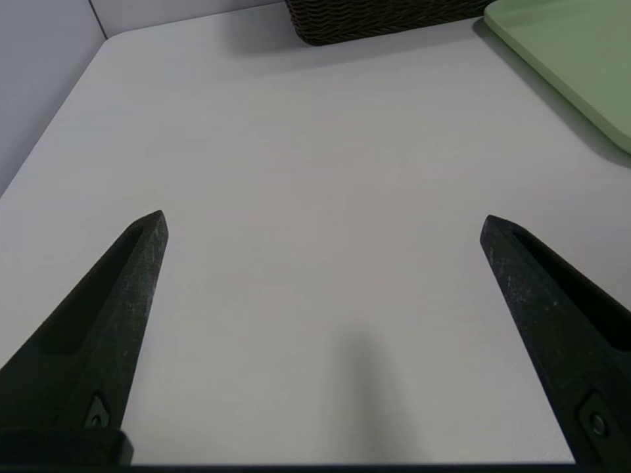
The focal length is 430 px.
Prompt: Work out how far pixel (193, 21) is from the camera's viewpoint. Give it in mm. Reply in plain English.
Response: About 544 mm from the camera.

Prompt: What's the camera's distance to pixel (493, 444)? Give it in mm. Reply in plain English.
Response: 159 mm or so.

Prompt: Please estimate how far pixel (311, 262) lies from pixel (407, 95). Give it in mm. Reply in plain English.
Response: Close to 185 mm.

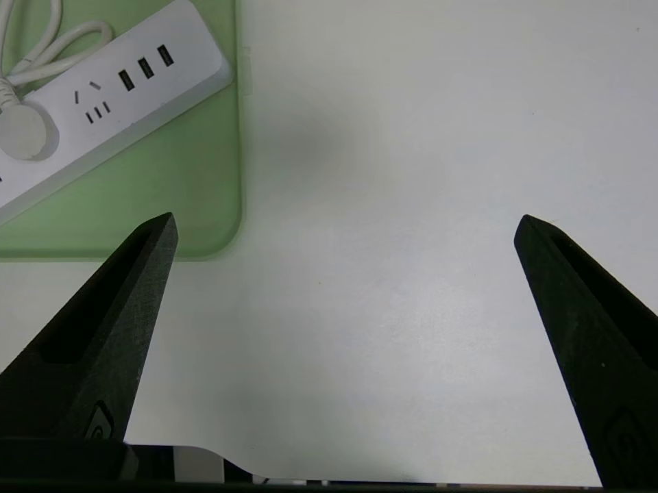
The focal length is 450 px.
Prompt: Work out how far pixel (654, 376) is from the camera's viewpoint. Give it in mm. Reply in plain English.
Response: About 74 mm from the camera.

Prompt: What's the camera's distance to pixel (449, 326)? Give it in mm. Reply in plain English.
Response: 310 mm or so.

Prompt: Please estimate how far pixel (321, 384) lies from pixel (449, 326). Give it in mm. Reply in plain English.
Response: Close to 98 mm.

